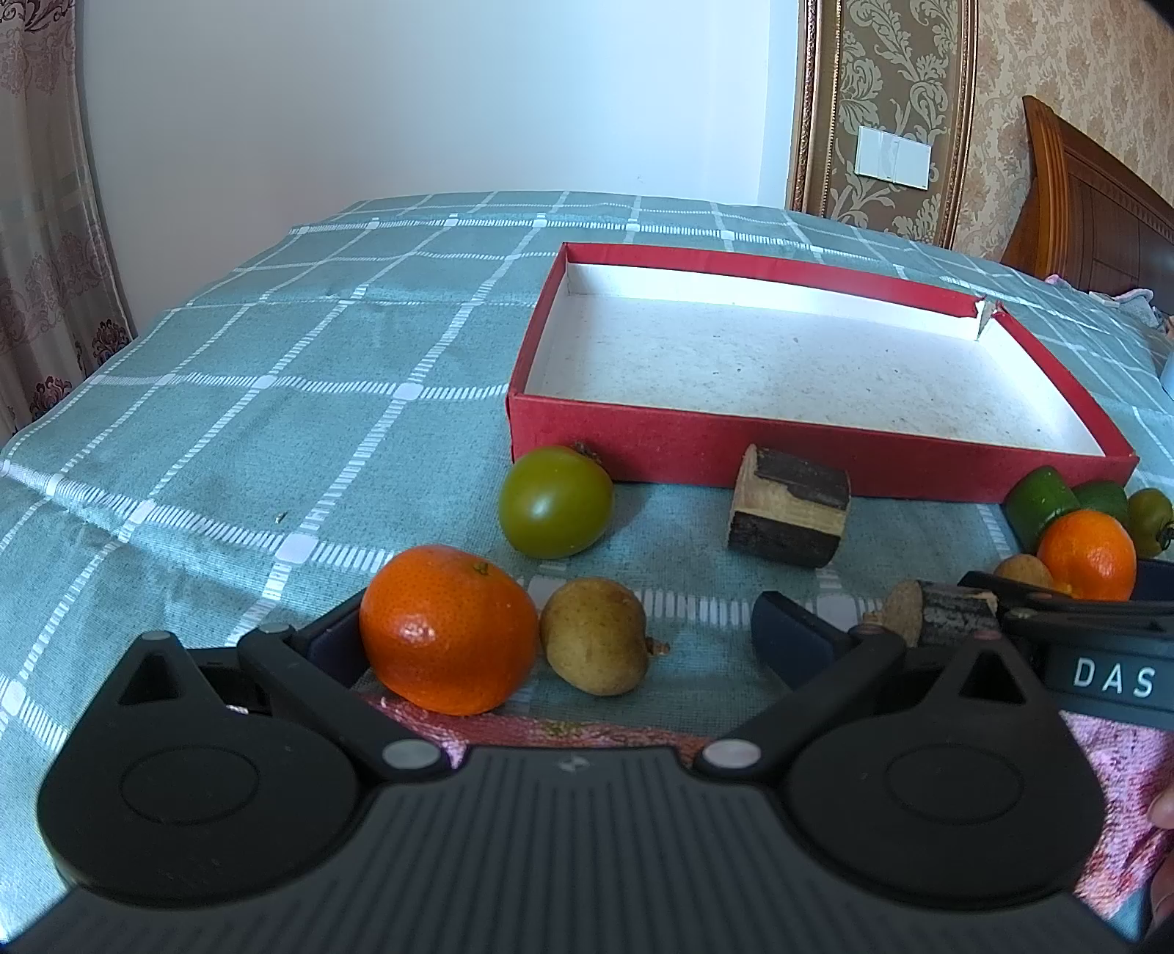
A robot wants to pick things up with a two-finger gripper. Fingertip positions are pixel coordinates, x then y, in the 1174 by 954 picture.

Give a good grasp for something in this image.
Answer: [[476, 521], [642, 527]]

